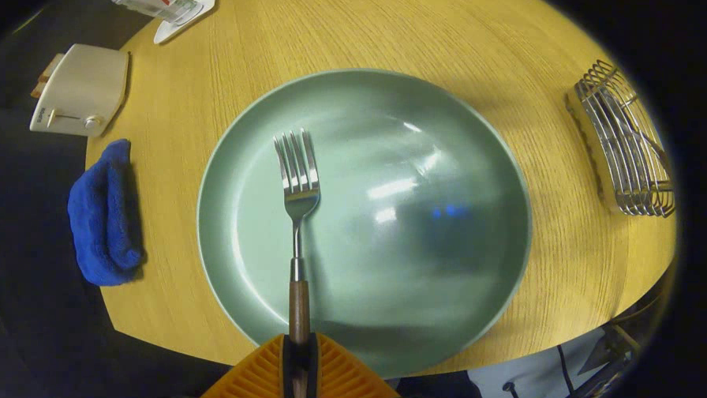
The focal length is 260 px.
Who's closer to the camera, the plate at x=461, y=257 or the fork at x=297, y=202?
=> the plate
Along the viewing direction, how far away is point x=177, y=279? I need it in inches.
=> 7.5 inches
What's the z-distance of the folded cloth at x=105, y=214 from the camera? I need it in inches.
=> 7.1 inches
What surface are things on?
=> A light wooden table
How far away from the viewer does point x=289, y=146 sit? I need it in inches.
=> 6.4 inches
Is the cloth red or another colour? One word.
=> Blue
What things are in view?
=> Fork, plate, cloth, toaster, wire rack
